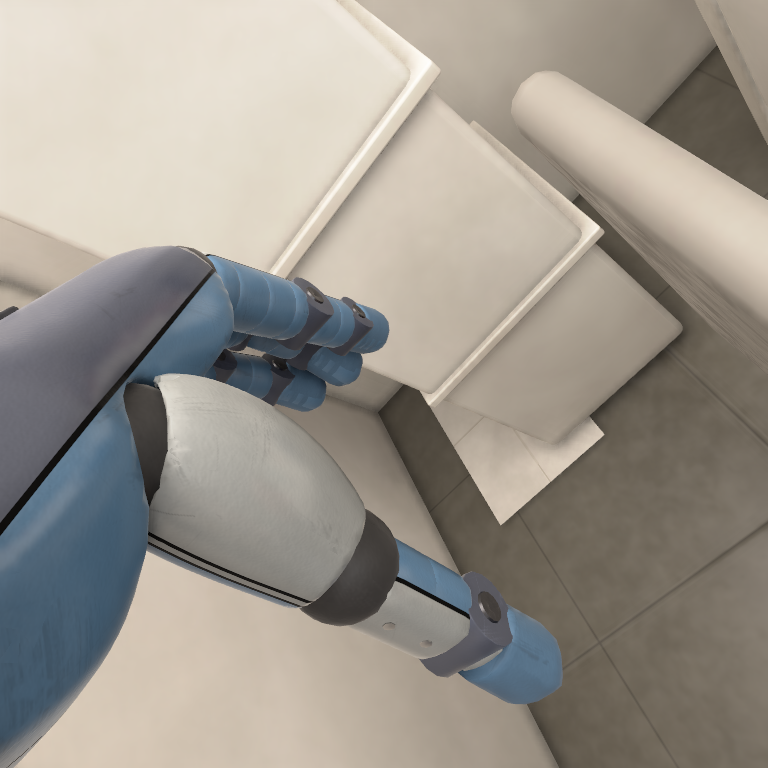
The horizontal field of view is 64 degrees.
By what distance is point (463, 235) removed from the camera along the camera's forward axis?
81.0 centimetres

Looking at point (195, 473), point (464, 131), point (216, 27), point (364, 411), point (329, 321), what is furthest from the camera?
point (364, 411)

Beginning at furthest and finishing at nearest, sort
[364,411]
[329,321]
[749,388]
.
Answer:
[364,411]
[749,388]
[329,321]

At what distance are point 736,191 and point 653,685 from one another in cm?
103.4

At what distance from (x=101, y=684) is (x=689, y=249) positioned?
740mm

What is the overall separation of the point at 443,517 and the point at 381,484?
16.9 centimetres

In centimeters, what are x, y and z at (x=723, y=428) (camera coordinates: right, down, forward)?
(60.0, 7.9, 108.3)

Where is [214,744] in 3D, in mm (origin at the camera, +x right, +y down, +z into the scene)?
(-202, 430, 730)

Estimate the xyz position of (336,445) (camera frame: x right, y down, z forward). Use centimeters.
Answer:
(-11.1, 14.4, 143.4)

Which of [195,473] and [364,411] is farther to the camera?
[364,411]

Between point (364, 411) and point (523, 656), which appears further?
point (364, 411)

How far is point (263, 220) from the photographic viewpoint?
0.688m

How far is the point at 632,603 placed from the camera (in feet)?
3.633

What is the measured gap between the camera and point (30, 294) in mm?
1105

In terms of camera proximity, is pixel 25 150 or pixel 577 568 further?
pixel 577 568

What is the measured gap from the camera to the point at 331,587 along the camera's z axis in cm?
9.1

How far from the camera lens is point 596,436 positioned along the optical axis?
123.9 centimetres

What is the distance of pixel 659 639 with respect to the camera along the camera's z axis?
106.0 cm

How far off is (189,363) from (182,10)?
0.554m

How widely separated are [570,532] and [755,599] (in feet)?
1.098

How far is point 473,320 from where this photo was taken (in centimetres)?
93.0

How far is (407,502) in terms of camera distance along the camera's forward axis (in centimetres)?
145.9

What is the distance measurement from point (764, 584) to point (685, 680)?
206mm
